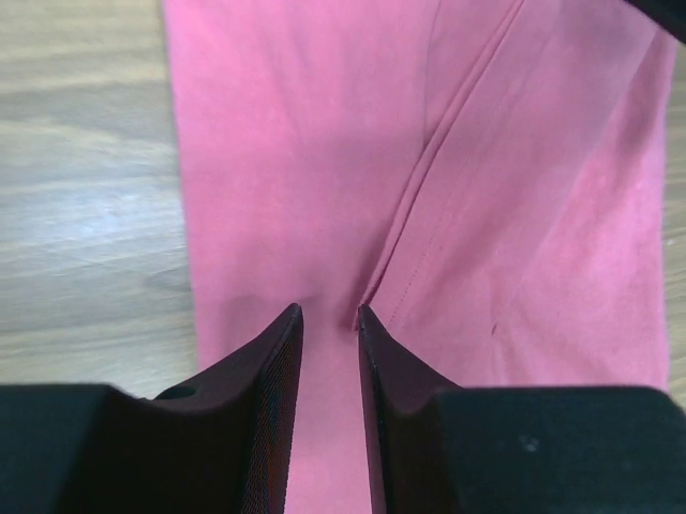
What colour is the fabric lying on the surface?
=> The fabric is pink.
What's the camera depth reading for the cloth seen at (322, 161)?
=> 17.5 cm.
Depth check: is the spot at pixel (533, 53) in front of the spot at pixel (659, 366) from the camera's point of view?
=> Yes.
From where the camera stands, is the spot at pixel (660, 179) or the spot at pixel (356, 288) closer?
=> The spot at pixel (356, 288).
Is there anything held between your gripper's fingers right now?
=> No, nothing appears held
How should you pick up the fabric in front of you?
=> Pinch a raised fold and lift gently
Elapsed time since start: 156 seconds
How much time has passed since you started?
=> 156 seconds
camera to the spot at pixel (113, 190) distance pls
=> 16.5 cm.
